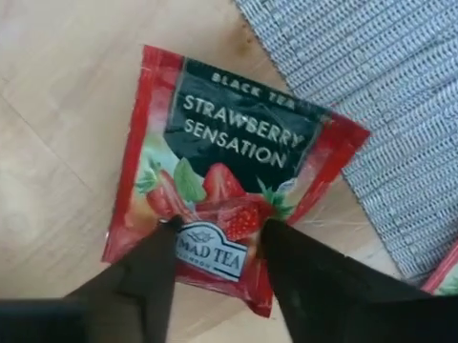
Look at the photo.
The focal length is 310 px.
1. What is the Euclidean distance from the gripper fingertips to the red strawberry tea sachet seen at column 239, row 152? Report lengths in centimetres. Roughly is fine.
4 centimetres
